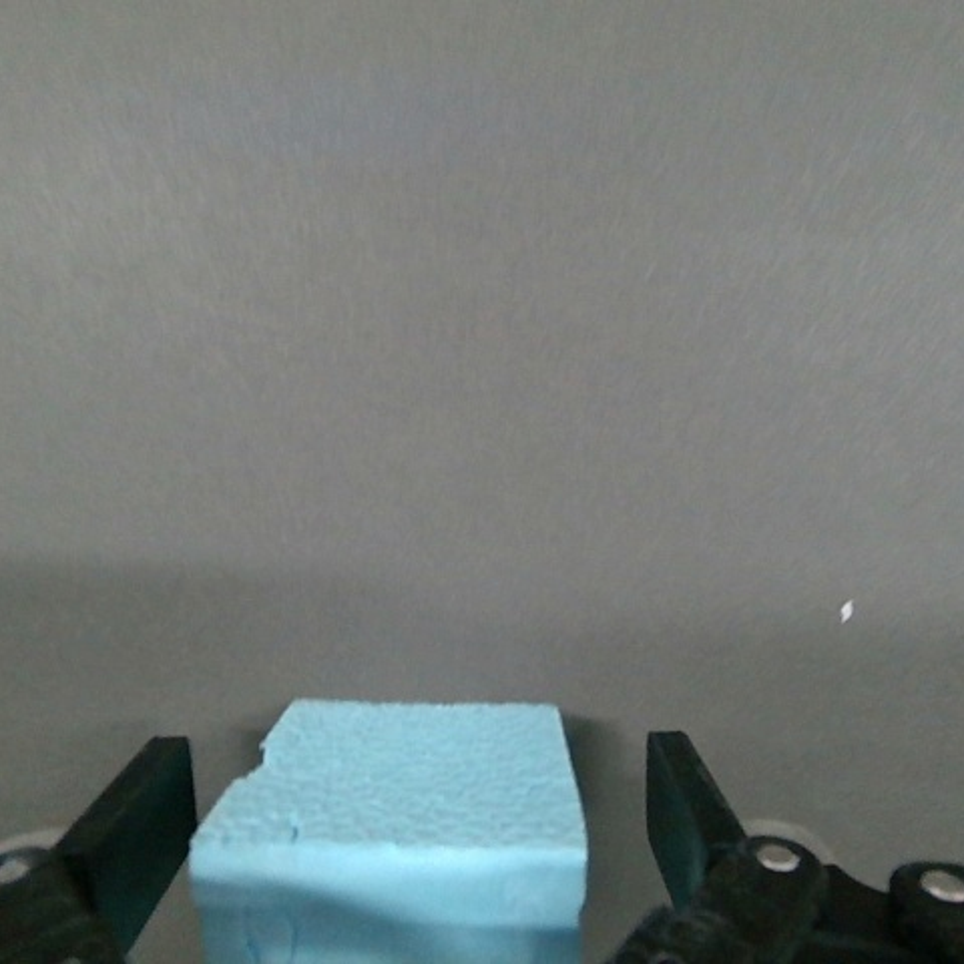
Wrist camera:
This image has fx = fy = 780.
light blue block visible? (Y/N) Y
